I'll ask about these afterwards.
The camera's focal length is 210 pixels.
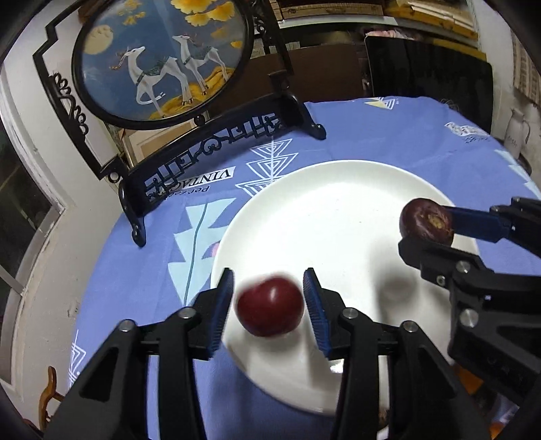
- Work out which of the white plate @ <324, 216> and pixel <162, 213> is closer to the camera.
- the white plate @ <324, 216>
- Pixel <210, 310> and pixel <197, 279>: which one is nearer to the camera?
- pixel <210, 310>
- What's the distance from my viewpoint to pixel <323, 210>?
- about 231 mm
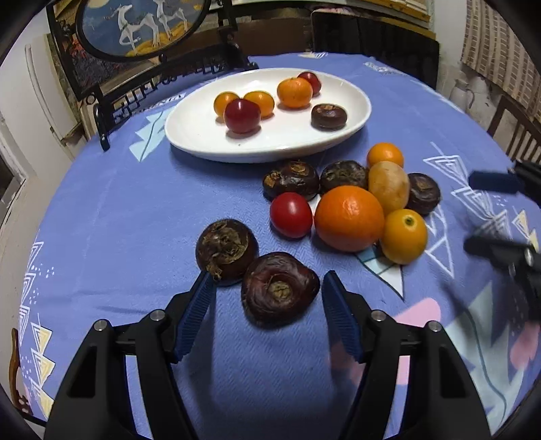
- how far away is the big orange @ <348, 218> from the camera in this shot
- about 108 mm
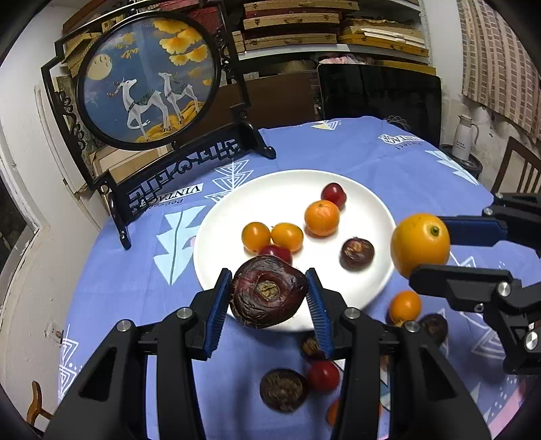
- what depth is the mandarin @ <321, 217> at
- about 244 mm
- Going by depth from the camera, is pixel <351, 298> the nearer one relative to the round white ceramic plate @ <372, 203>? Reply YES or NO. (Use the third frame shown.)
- YES
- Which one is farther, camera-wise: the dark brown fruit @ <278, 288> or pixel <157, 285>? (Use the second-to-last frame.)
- pixel <157, 285>
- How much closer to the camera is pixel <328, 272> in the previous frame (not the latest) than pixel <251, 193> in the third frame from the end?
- 190 mm
